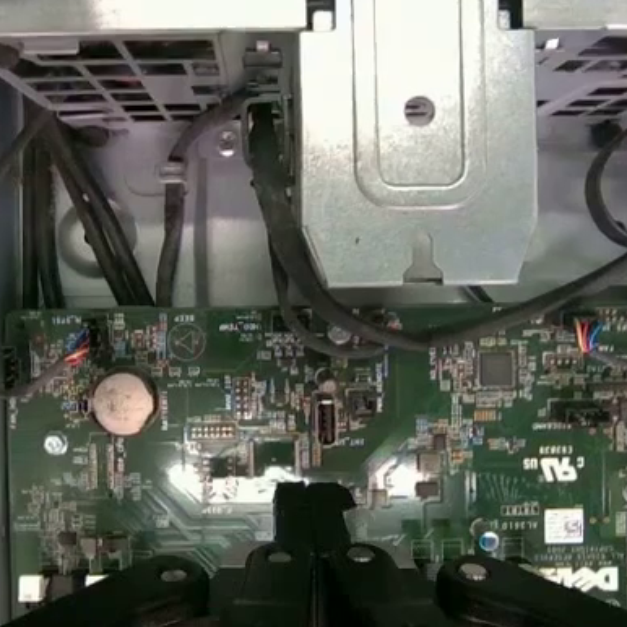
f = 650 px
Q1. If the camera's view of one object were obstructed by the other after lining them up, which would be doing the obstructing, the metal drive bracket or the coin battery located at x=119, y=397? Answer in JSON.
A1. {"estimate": "the metal drive bracket"}

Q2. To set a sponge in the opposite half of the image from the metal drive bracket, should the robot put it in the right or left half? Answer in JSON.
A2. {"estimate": "left"}

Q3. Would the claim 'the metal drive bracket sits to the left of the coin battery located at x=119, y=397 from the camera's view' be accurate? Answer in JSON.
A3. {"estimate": "no"}

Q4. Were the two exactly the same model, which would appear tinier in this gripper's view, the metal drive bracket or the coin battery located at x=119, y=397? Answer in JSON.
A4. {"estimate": "the coin battery"}

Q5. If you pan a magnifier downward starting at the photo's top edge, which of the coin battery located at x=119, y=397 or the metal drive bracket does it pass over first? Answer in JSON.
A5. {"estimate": "the metal drive bracket"}

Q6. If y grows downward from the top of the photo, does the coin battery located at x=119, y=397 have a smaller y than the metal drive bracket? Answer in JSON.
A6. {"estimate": "no"}

